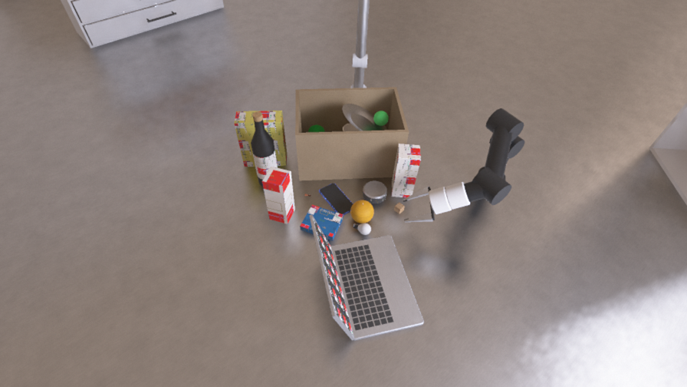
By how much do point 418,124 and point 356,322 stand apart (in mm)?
934

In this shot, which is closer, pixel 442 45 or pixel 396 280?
pixel 396 280

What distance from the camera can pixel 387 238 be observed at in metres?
1.28

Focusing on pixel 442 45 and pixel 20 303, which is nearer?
pixel 20 303

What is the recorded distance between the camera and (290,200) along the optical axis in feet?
4.22

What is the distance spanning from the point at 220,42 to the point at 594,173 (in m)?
1.88

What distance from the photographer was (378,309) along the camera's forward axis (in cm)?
111.7

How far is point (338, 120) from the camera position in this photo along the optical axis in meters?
1.57

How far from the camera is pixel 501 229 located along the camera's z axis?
132.7 centimetres

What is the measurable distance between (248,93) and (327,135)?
69.0cm

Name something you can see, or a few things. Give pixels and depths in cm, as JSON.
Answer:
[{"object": "laptop", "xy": [366, 286], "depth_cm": 116.3}, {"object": "plate", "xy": [361, 118], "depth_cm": 145.7}, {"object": "can", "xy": [374, 192], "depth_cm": 137.8}]

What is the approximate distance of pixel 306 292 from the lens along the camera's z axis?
1.16 m

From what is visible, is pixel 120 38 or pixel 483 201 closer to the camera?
pixel 483 201

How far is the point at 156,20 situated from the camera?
2.12 meters

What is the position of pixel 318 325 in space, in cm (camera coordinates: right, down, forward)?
(-7.0, 37.0, 109.3)

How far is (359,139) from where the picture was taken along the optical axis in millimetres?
1321

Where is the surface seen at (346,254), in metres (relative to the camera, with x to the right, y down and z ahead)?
(0.011, 0.192, 1.233)

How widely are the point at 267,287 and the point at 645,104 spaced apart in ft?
6.20
